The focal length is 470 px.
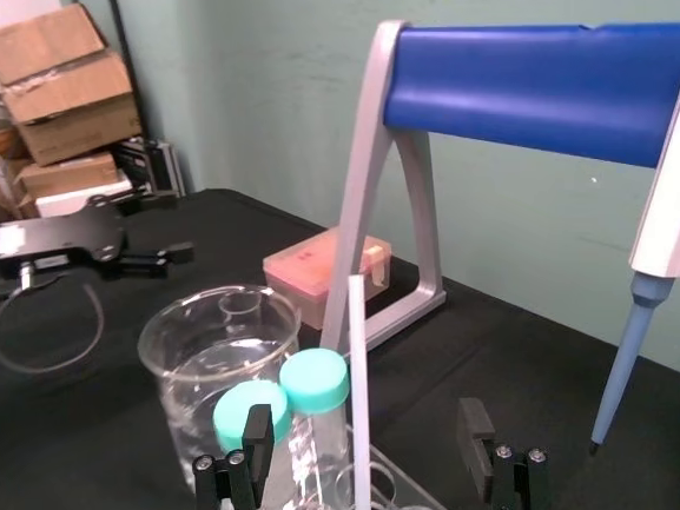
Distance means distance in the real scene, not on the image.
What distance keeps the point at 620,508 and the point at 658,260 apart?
0.576 ft

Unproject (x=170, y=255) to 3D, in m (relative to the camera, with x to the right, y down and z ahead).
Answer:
(-0.143, 0.000, 0.390)

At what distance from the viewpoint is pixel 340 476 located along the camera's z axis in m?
0.249

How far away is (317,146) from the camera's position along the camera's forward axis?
1.067m

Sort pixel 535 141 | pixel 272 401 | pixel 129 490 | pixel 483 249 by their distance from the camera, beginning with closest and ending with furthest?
pixel 272 401, pixel 535 141, pixel 129 490, pixel 483 249

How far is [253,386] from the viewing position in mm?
223

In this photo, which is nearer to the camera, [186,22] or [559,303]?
[559,303]

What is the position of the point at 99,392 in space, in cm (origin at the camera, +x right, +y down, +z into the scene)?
(-21.0, 12.0, 40.1)

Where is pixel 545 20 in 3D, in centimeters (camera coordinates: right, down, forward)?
(27.1, -31.0, 60.9)

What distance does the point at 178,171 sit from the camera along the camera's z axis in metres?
1.705

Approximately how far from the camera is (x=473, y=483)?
0.307m

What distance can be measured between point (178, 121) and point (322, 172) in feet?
2.485

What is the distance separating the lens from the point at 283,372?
0.755ft

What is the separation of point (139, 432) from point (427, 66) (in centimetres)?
34.7

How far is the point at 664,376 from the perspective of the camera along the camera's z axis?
0.380m

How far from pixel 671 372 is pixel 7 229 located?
560 mm

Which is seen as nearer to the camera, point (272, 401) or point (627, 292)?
point (272, 401)

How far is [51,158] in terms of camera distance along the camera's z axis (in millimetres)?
1609

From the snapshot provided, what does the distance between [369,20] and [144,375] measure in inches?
27.71

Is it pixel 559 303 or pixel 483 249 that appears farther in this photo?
pixel 483 249

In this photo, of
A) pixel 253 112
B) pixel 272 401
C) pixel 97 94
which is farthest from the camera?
pixel 97 94

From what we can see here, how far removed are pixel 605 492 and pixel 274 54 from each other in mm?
1030

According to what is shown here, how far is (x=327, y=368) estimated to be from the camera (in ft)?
0.759
